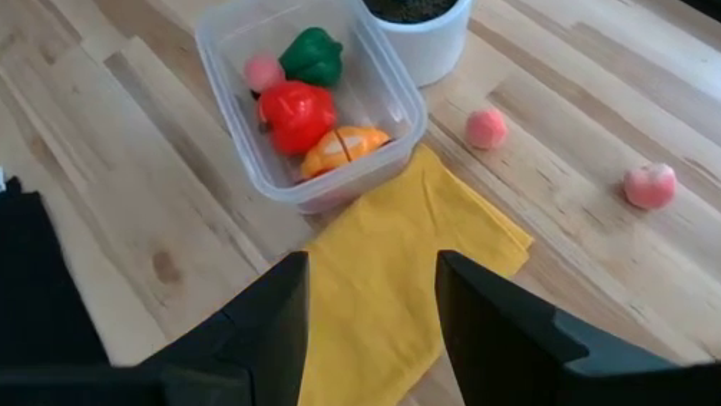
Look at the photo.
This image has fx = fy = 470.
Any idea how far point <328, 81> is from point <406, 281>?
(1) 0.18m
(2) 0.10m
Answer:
1
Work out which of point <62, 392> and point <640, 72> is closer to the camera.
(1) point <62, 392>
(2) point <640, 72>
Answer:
1
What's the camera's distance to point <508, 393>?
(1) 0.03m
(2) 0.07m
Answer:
2
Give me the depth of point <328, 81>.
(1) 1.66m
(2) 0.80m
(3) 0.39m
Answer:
3
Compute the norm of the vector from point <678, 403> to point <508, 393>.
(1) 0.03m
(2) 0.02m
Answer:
1
